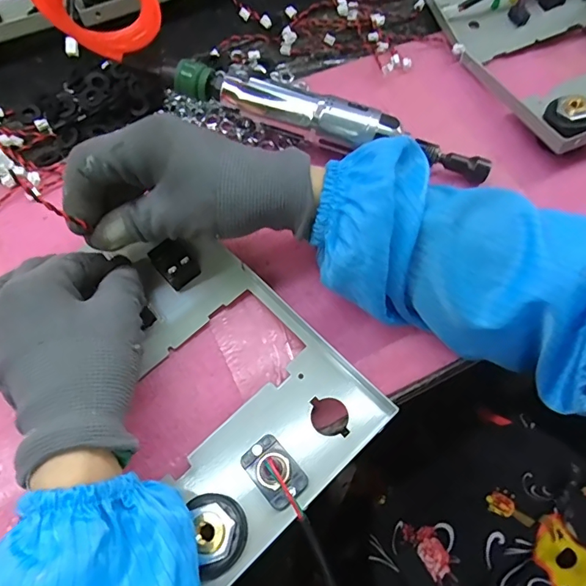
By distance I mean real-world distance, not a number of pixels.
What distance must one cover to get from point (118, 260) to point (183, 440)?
12.5cm

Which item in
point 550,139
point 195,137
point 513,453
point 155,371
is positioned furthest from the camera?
point 513,453

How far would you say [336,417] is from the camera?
27.5 centimetres

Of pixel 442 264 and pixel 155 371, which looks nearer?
pixel 442 264

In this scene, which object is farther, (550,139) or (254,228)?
(550,139)

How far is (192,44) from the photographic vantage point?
435mm

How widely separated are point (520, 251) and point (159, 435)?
0.799ft

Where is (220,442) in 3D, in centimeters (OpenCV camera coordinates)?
(-4.4, 9.0, 27.5)

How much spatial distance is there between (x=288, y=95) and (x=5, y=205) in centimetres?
23.0

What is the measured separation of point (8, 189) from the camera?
0.350m

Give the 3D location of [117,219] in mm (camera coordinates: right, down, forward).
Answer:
(-102, -43, 267)

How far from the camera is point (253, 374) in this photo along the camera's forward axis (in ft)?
0.992

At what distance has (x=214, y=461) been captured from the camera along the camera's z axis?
27.0 centimetres

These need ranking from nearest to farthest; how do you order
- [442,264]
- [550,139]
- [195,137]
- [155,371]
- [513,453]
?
1. [195,137]
2. [442,264]
3. [155,371]
4. [550,139]
5. [513,453]

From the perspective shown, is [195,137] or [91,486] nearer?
[91,486]

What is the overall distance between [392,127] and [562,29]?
235 millimetres

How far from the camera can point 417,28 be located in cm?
45.1

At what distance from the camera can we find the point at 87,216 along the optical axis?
0.264 metres

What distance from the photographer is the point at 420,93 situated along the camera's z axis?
0.415 metres

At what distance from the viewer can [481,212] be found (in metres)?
0.270

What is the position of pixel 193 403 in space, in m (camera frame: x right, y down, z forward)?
(-0.064, 0.071, 0.295)

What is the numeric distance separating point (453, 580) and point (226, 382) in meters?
0.311

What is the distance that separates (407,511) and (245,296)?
305mm
